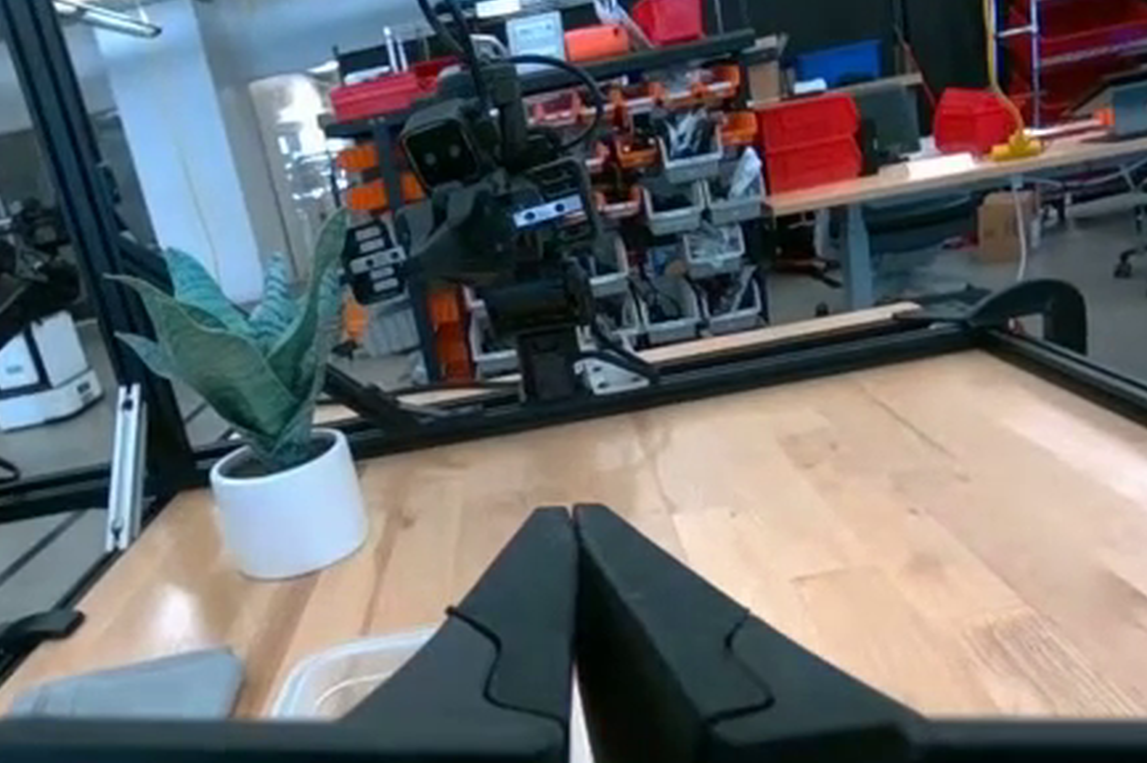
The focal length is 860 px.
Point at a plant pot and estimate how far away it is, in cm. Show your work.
Pixel: (295, 512)
Opposite edges: (222, 523), (358, 490)
Span in pixels = √((358 − 222)² + (523 − 490)²) = 140 px
Actual span ≈ 9.4 cm
Distance = focal length × actual span / span in pixels = 860 × 9.4 / 140 = 57.7 cm
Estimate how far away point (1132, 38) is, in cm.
327.1
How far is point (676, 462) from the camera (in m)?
0.630
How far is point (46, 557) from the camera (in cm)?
305.8
